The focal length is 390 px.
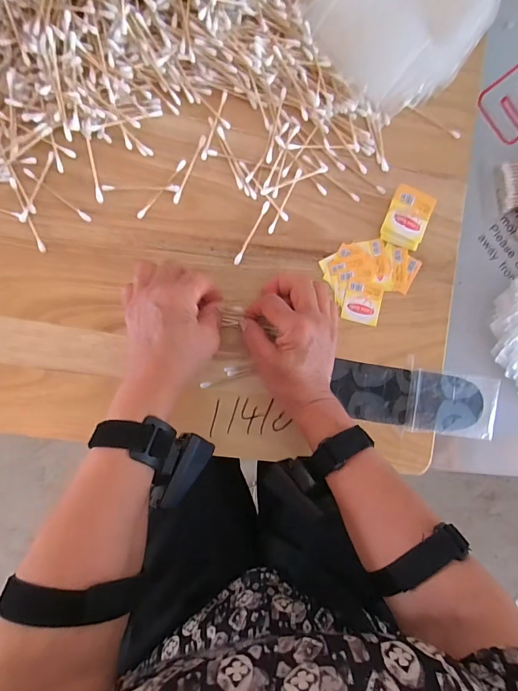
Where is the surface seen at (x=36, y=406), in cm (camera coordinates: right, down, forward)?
(-20.7, 6.3, 39.6)

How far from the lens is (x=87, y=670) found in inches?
8.90

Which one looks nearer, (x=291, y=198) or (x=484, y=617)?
(x=484, y=617)

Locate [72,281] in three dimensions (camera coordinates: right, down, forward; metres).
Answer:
(-0.172, -0.055, 0.410)

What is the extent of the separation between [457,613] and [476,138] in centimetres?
50.7

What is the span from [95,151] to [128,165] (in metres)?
0.030

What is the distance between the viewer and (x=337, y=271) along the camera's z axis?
0.410m

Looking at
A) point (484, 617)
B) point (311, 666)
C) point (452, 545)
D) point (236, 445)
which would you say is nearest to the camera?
point (311, 666)

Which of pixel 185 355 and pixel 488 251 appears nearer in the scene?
pixel 185 355

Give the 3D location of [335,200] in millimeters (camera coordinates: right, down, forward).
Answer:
(84, -144, 417)

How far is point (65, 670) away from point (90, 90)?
457 millimetres

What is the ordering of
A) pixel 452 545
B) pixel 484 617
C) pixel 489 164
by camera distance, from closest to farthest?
pixel 484 617, pixel 452 545, pixel 489 164

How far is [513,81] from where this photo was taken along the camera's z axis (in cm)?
48.5

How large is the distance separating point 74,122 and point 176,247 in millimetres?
132

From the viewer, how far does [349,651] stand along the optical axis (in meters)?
0.184

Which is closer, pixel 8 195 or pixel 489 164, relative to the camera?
pixel 8 195

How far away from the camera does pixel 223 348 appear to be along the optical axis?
398 millimetres

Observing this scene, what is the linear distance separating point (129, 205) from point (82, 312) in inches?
4.42

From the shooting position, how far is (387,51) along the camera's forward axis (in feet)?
1.327

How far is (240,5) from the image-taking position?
15.94 inches

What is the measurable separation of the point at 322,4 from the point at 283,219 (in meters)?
0.193

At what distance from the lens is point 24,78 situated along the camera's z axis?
416 millimetres

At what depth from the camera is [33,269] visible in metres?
0.408
